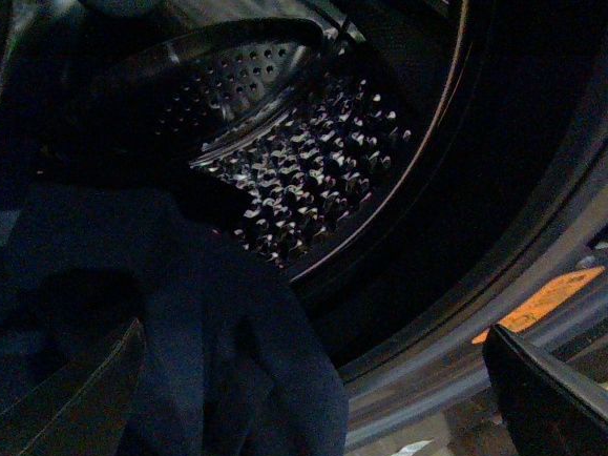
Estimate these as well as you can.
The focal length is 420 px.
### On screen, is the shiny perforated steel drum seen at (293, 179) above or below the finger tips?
above

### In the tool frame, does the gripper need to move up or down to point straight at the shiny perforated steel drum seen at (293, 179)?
down

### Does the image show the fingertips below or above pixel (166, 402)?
above

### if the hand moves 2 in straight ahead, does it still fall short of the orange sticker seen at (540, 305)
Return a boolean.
true

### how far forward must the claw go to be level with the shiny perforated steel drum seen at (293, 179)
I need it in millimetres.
419 mm

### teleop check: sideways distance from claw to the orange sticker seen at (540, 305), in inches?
5 in to the right

